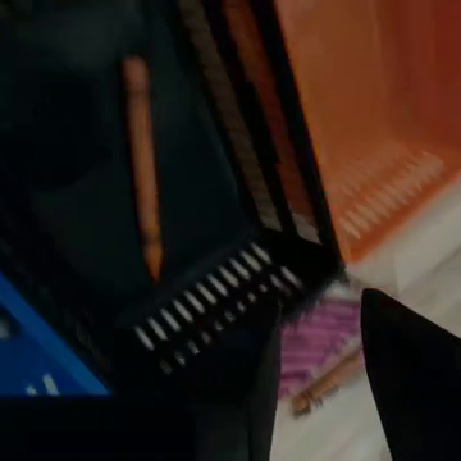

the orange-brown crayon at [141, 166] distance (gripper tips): 10.2 cm
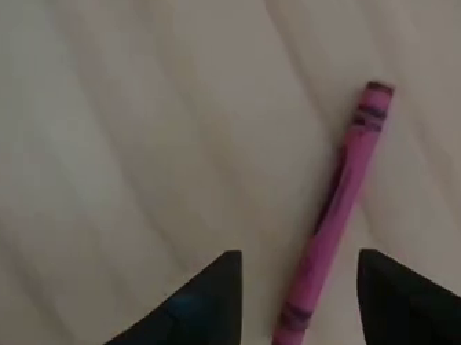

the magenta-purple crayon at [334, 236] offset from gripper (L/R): right 1.1 cm
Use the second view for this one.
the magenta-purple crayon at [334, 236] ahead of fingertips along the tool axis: 2.1 cm
